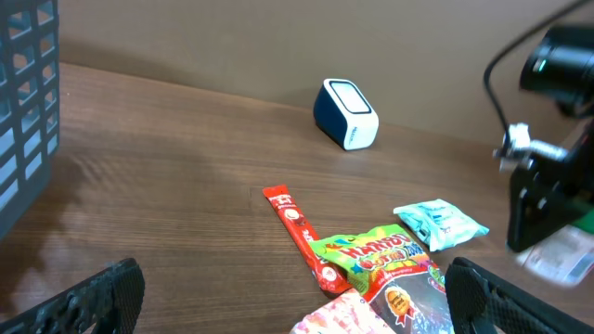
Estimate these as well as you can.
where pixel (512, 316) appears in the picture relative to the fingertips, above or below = below
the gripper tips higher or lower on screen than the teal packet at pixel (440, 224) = lower
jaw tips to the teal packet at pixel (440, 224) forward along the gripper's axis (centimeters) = 25
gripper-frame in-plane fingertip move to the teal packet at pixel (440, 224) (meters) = 0.19 right; 0.17 down
